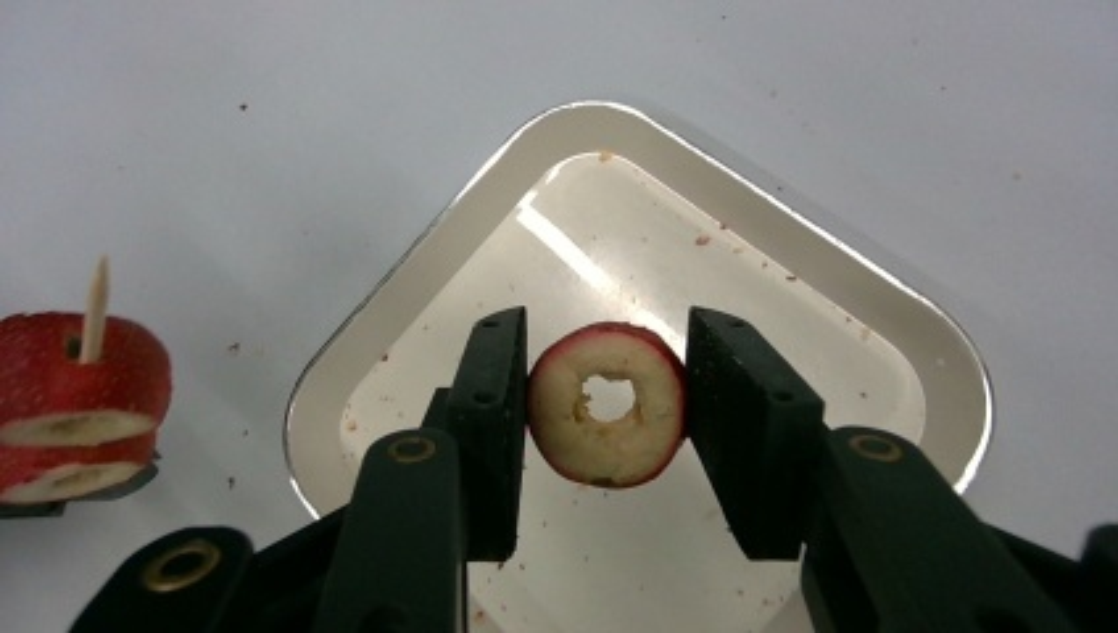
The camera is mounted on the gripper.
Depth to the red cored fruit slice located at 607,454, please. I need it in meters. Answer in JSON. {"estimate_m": 0.081}
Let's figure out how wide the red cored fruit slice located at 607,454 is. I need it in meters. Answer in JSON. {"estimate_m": 0.022}
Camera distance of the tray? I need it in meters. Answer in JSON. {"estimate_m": 0.180}
